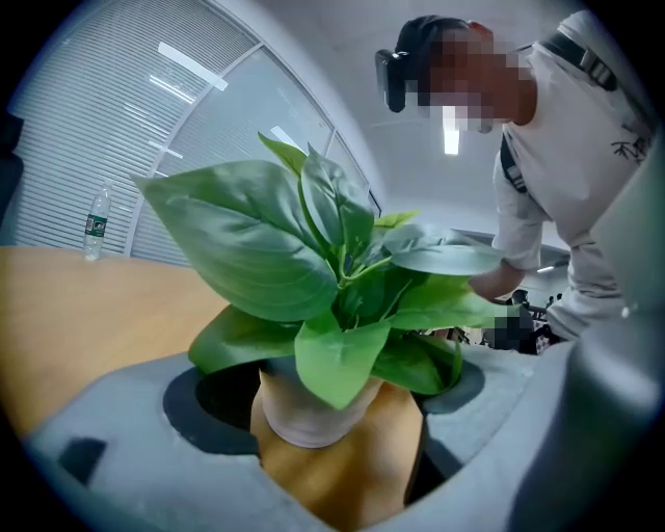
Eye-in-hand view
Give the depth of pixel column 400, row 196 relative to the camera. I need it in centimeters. 306.7cm.
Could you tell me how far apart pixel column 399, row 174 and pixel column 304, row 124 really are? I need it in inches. Somewhere around 87.4in.
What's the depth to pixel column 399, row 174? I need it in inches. I'd say 105.7in.
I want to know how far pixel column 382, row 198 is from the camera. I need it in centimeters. Roughly 321.6cm from the viewpoint.
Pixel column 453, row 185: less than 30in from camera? no
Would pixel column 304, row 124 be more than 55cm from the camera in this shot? yes
